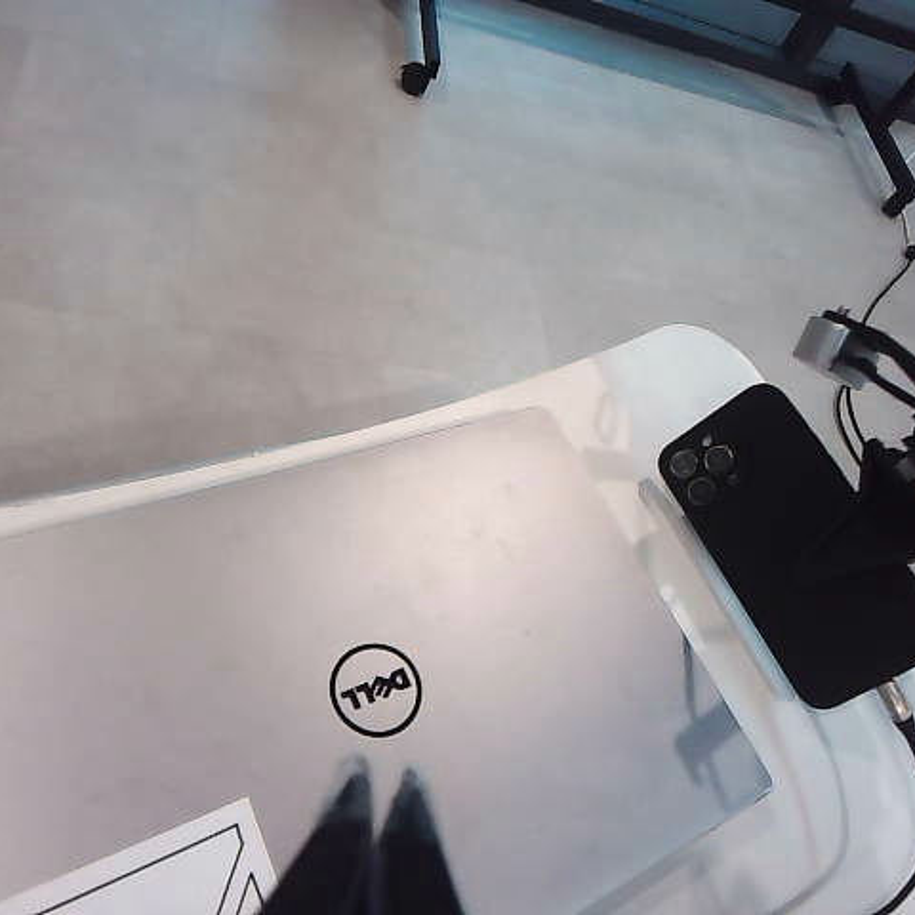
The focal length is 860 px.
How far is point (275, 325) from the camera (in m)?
1.38
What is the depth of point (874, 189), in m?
2.30
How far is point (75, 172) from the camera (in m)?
1.42
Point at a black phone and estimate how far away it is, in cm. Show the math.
Position in the image: (757, 485)
Edge pixels: (711, 416), (886, 679)
Apparent size = sqrt((886 - 711)^2 + (679 - 416)^2) = 316 px
True size ≈ 16.2 cm
Depth = focal length * true size / apparent size = 860 * 16.2 / 316 = 44.1 cm
